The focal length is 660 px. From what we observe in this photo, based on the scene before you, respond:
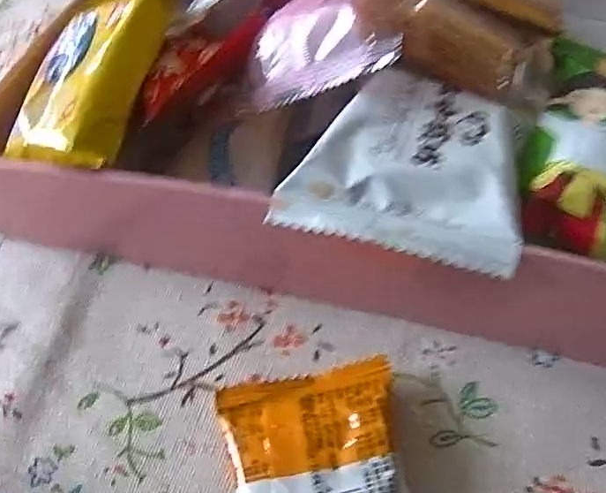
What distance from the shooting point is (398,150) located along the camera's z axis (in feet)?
0.561

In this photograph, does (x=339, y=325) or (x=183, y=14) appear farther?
(x=183, y=14)

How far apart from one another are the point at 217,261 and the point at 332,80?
6.5 centimetres

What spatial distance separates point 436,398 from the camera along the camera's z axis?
178 millimetres

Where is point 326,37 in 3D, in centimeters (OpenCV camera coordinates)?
(0.6, -6.1, 18.4)

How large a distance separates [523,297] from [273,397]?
7.3cm

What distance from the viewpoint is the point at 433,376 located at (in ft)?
0.599

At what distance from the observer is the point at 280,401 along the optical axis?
0.176m

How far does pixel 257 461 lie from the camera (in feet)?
0.536

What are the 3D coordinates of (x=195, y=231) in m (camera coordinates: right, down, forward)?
(-0.032, -0.005, 0.192)

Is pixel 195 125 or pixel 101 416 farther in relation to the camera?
pixel 195 125

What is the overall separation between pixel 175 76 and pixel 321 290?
0.287 feet

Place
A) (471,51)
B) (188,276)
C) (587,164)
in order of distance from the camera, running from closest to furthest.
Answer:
(587,164)
(471,51)
(188,276)

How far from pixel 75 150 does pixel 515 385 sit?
0.478ft

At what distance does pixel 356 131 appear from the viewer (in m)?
0.176

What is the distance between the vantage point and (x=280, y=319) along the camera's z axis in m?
0.201

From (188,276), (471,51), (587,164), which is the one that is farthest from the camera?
(188,276)

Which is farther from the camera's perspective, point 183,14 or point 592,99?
point 183,14

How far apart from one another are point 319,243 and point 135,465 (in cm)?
8.1

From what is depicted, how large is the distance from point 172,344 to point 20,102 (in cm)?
11.3

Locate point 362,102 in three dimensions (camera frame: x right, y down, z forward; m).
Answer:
(0.016, -0.041, 0.184)

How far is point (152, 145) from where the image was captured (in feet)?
0.691

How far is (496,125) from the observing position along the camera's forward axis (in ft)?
0.585
